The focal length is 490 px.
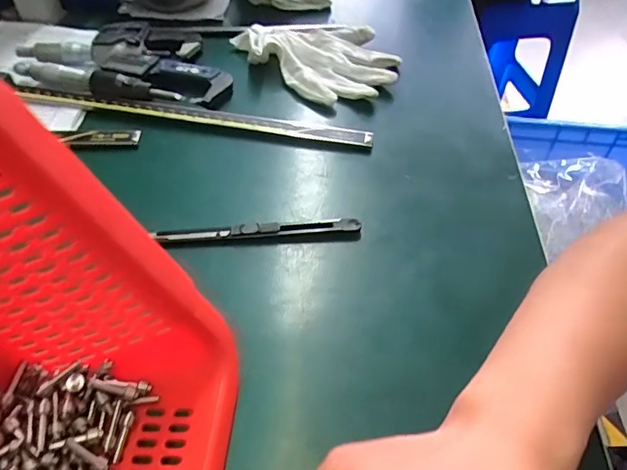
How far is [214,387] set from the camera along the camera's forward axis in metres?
0.25

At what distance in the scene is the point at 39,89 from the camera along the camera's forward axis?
16.26 inches

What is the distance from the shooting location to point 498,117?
16.37 inches

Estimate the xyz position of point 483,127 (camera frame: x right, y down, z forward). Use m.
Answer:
(0.140, -0.088, 0.406)

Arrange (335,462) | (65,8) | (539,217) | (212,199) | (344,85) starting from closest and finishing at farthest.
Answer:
(335,462) < (212,199) < (344,85) < (65,8) < (539,217)

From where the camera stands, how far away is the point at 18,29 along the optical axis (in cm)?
46.7

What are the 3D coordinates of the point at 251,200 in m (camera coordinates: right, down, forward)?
(-0.046, -0.026, 0.370)

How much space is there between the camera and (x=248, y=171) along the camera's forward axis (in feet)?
1.25

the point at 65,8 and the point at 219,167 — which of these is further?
the point at 65,8

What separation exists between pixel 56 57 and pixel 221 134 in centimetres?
17.3

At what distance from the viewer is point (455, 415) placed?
0.21 meters

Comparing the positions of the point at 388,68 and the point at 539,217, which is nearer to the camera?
the point at 388,68

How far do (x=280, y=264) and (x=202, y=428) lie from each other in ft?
0.39

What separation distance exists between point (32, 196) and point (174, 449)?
134 millimetres

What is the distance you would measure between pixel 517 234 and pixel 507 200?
0.03 m

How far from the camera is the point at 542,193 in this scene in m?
0.71

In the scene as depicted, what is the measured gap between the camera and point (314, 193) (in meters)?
0.36

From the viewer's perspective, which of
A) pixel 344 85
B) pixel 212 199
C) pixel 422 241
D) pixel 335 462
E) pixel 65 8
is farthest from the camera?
pixel 65 8

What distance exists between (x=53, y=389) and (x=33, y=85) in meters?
0.29

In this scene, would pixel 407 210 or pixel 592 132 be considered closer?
pixel 407 210

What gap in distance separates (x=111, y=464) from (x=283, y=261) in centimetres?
15.1

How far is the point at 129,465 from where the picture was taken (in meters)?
0.23

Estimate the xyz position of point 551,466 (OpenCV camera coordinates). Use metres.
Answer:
(0.087, 0.085, 0.181)
